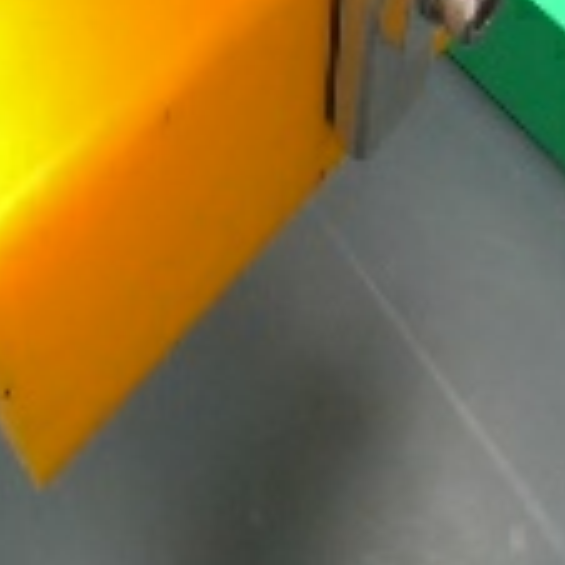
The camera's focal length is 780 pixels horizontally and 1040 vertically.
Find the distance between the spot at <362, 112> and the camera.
Maybe 14.2 centimetres.
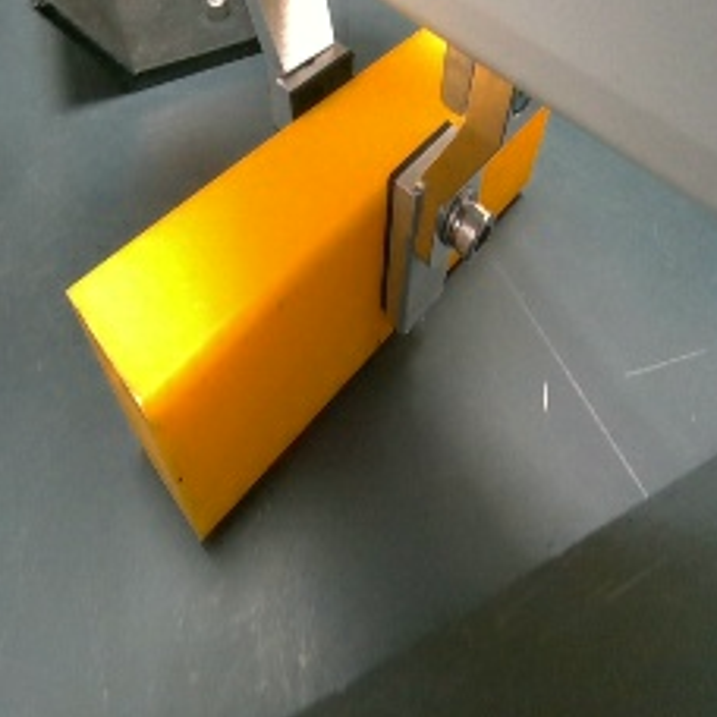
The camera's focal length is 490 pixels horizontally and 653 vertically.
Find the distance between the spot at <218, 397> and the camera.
Maybe 11.3 centimetres.
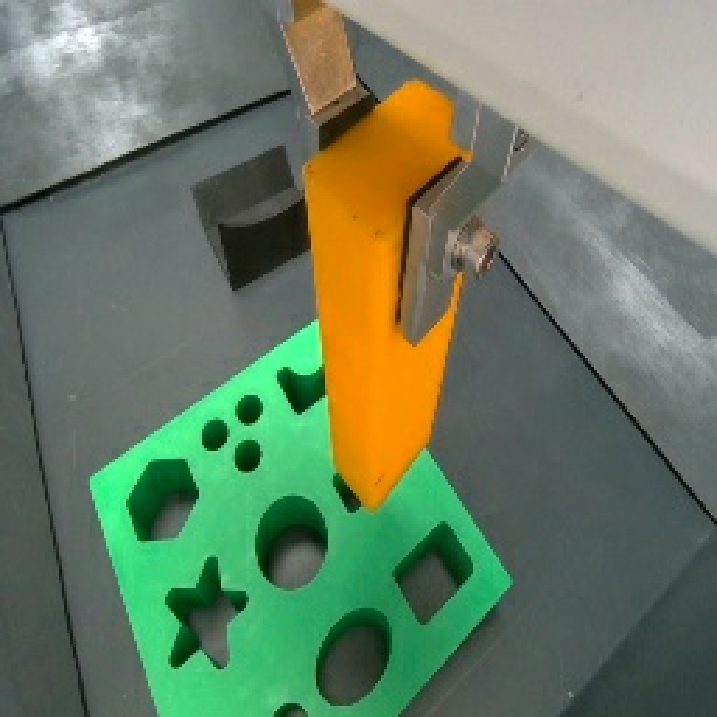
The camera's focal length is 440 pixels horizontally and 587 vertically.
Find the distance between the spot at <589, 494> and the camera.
Maybe 39.4 centimetres.
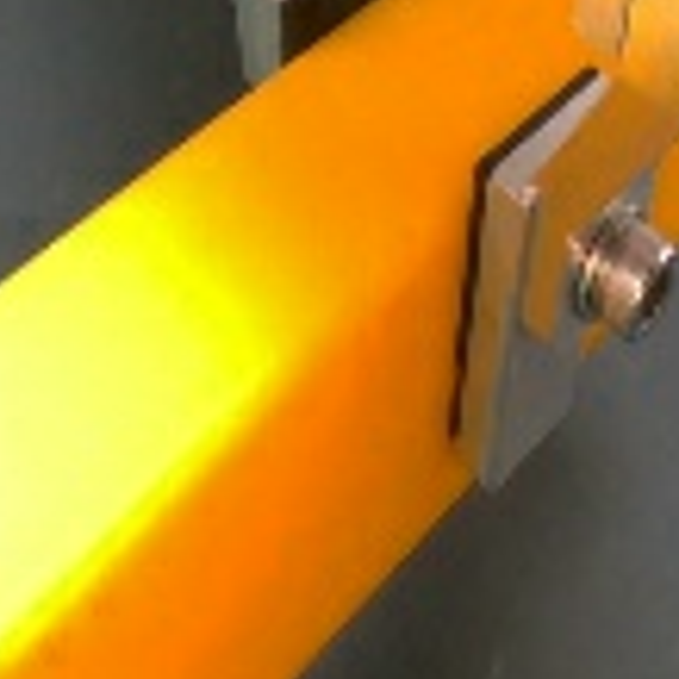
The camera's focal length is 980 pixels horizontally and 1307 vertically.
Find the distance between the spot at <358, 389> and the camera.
Maybe 11.4 centimetres.
